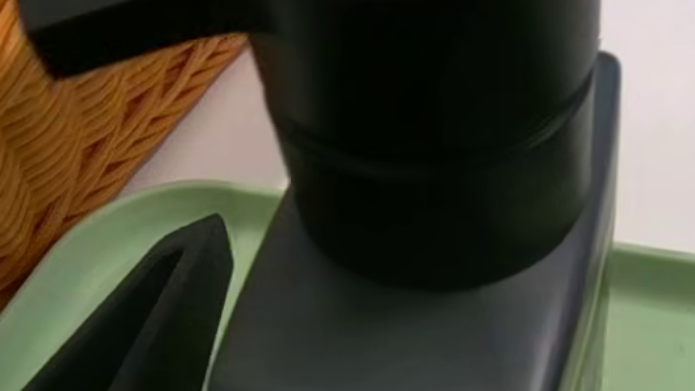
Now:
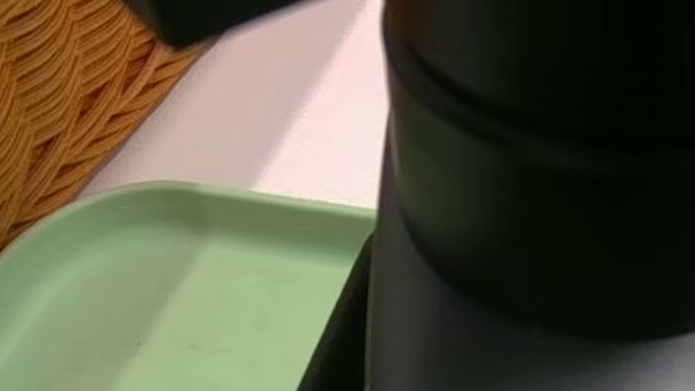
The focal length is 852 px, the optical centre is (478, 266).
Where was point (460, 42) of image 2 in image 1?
on the gripper
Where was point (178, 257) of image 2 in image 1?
hidden
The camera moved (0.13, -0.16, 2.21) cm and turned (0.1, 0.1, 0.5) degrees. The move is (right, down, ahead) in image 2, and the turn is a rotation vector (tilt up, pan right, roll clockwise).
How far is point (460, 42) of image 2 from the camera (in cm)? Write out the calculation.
Same point in image 1: it moves with the camera, so can't triangulate
Depth: about 5.7 cm
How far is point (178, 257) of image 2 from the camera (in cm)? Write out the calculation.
Same point in image 1: hidden, so can't triangulate
Depth: about 20.7 cm
